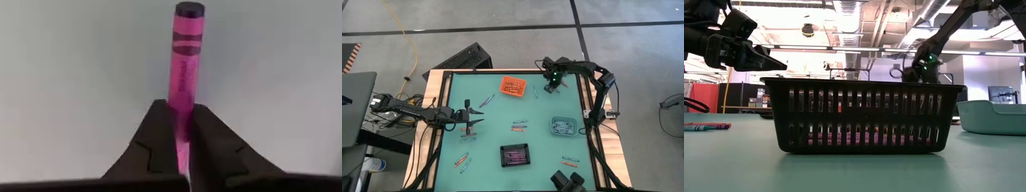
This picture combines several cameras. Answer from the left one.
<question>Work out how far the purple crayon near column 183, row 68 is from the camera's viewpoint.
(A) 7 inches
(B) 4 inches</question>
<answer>B</answer>
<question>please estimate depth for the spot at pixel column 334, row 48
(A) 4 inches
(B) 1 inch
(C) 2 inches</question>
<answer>A</answer>
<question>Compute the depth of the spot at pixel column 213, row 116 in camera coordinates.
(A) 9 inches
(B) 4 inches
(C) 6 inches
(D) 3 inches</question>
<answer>B</answer>
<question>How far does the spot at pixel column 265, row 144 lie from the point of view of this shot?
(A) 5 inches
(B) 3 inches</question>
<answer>A</answer>
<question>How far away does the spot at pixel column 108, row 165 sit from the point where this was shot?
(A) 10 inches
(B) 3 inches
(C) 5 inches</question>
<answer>C</answer>
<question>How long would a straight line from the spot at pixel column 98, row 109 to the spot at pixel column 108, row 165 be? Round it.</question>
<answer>1 inch</answer>
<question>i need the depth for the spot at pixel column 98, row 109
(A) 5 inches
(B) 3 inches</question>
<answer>A</answer>
